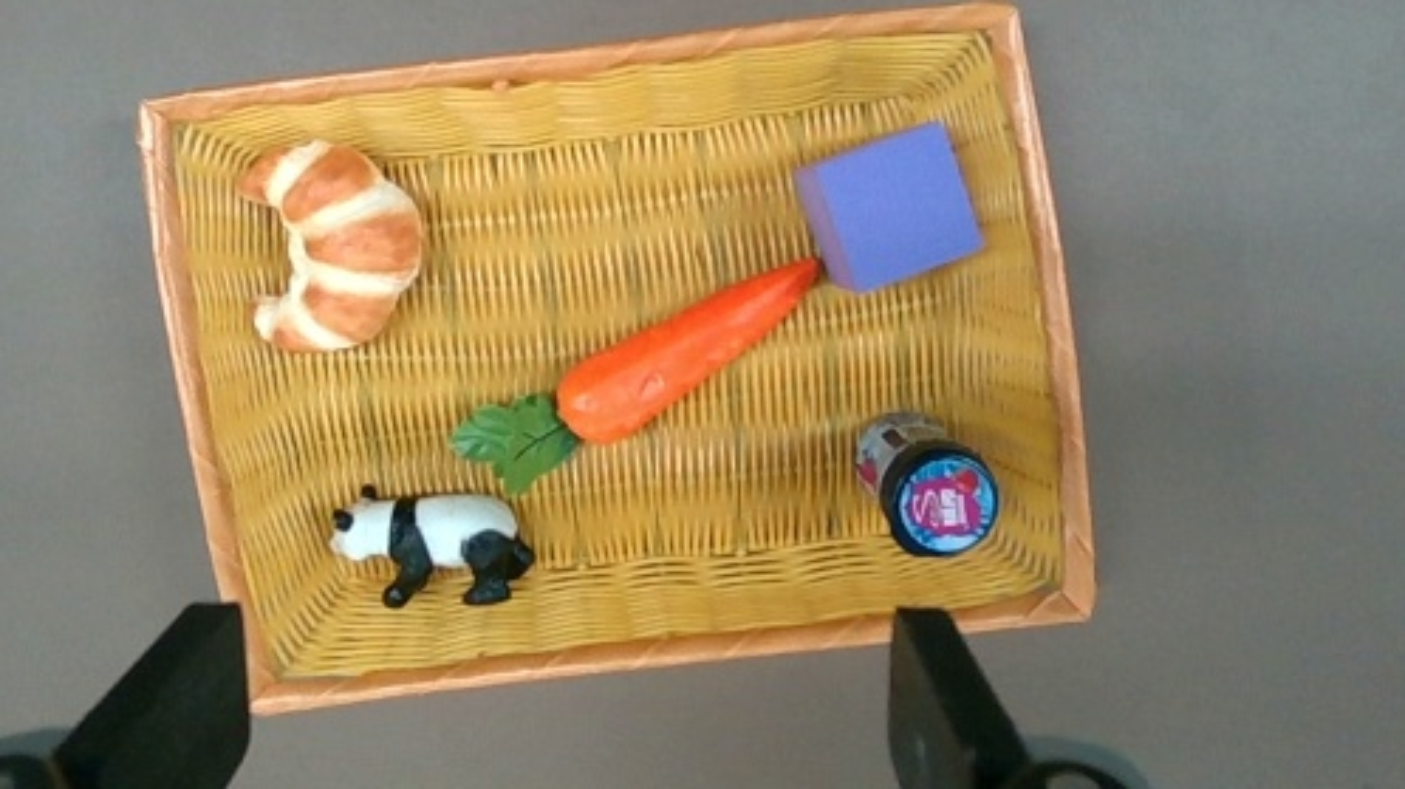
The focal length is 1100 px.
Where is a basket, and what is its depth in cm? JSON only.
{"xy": [592, 188], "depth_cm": 54.6}
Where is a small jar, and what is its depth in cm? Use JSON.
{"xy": [931, 484], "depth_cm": 46.6}
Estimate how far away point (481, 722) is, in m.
0.56
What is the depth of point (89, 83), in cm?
54.6
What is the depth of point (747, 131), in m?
0.54
